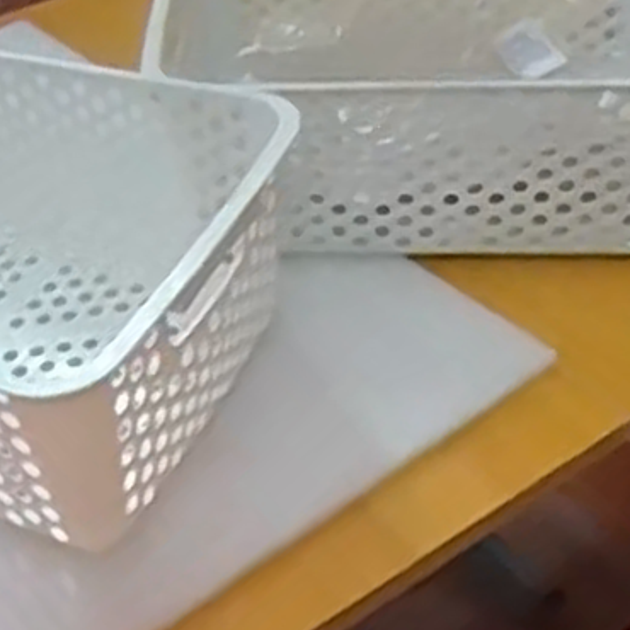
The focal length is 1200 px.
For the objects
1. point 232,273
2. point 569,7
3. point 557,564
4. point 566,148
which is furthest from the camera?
point 557,564

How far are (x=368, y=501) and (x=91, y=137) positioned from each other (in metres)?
0.237

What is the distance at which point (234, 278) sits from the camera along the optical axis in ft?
1.699

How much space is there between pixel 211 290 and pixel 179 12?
0.309 m

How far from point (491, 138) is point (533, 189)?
0.131 ft

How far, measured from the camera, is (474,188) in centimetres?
61.5

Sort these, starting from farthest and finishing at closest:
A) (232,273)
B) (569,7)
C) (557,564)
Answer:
(557,564) → (569,7) → (232,273)

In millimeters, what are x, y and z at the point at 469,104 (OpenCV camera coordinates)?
(73, -101, 576)

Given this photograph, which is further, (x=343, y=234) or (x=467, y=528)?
(x=343, y=234)

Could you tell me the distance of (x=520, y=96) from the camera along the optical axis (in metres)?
0.572

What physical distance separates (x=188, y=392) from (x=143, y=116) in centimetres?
16.3

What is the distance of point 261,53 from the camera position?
2.340ft

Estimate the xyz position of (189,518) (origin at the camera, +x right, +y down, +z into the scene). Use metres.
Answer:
(-0.053, 0.085, 0.516)

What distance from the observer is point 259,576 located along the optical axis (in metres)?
0.496

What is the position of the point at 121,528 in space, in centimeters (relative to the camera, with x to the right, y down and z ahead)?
(-8.1, 8.8, 50.5)

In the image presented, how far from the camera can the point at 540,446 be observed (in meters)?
0.550

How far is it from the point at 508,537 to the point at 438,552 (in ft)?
1.592

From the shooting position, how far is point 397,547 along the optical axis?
1.682ft

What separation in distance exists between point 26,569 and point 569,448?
240 mm

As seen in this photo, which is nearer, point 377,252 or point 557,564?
point 377,252

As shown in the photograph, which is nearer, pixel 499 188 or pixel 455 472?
pixel 455 472

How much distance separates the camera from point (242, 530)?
1.693 ft

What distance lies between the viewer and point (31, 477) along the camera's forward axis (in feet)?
1.527
